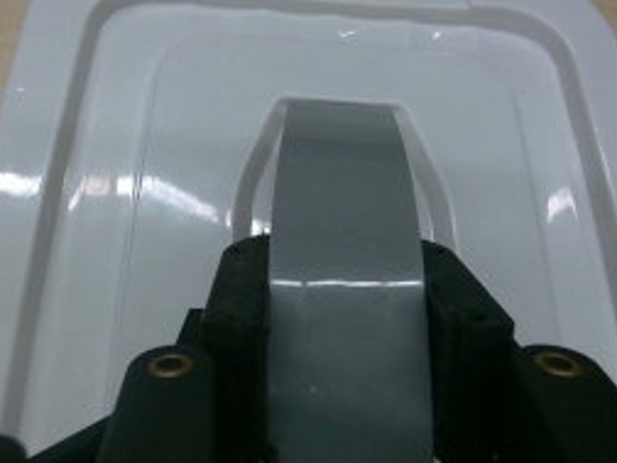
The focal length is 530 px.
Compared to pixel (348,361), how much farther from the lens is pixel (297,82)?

0.073 m.

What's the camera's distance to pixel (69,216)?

0.132 m.

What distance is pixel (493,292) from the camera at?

0.138 m.

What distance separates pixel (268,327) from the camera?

0.078 m.

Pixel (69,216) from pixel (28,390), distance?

0.043 m.

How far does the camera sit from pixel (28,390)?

0.117 m.

